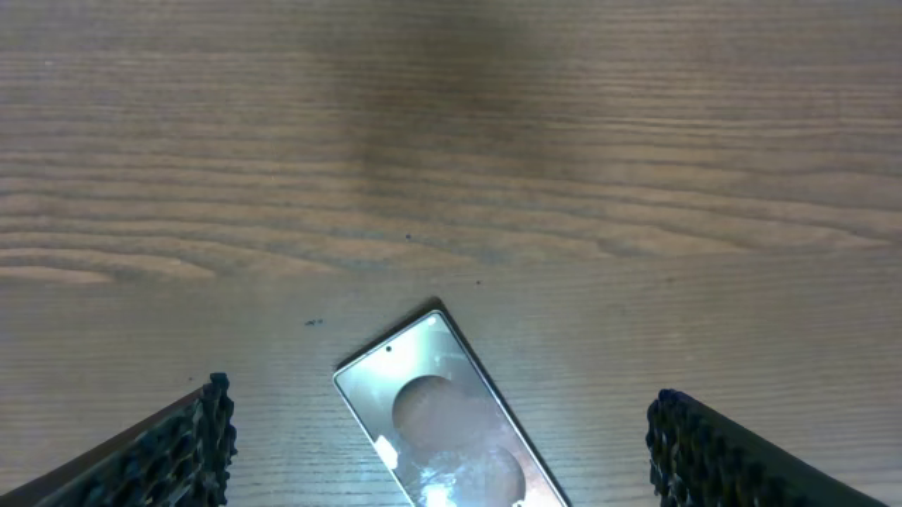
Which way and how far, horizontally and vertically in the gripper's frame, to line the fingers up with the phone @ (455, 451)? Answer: You'd move 0.1 cm right and 15.6 cm down.
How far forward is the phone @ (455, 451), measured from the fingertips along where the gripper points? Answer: The phone @ (455, 451): 12.4 cm.
